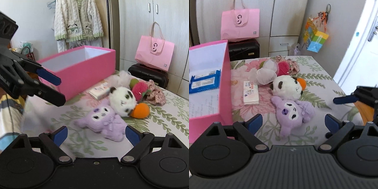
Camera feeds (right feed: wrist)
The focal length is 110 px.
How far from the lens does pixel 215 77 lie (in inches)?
11.99

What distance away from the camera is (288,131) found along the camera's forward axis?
24.0 centimetres

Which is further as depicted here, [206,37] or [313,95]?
[206,37]

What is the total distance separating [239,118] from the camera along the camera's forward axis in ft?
0.857

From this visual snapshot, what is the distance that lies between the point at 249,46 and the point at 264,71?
645 mm

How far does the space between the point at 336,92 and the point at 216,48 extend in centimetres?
46.5

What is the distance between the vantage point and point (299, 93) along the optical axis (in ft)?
0.948

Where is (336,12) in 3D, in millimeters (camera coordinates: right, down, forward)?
(384, -612, 580)

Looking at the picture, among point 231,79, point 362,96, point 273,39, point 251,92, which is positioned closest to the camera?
point 362,96

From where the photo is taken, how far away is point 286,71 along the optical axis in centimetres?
33.8

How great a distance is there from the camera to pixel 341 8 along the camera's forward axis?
1.727 feet

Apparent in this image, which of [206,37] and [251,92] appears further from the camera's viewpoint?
[206,37]

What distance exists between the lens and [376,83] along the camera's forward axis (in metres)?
1.108

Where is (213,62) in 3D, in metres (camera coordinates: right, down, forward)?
(-0.267, -0.117, 0.340)

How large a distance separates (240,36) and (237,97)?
0.671 meters

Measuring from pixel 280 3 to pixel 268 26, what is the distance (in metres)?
0.265

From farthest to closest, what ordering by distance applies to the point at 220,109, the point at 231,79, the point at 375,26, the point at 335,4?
the point at 335,4 → the point at 375,26 → the point at 231,79 → the point at 220,109

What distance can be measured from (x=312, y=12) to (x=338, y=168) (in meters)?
1.181

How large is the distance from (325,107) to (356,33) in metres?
0.574

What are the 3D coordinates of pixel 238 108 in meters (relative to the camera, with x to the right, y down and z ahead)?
(-0.122, 0.038, 0.280)

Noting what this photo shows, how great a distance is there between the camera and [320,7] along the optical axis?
71.1 centimetres

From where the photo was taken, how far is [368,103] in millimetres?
173

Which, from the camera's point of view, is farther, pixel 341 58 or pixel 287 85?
pixel 341 58
